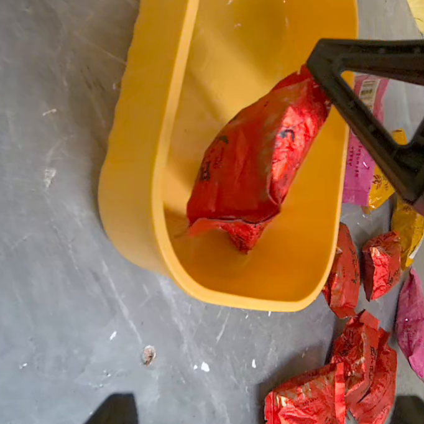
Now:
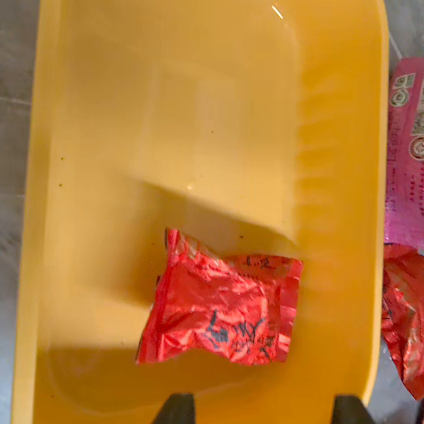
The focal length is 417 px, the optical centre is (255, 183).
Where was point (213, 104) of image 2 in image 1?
[233, 48]
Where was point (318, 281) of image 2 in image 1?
[289, 199]
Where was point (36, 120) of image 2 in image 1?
out of view
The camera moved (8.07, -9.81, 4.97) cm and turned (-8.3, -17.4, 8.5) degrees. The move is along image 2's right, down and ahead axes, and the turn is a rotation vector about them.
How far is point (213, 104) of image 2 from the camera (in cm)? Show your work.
Same point in image 1: (233, 48)
Lens distortion: small, but non-square pixels can throw off triangulation
Estimated depth ≈ 23.5 cm
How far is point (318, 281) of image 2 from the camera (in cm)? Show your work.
Same point in image 1: (289, 199)
Lens distortion: small, but non-square pixels can throw off triangulation
Estimated depth ≈ 24.4 cm
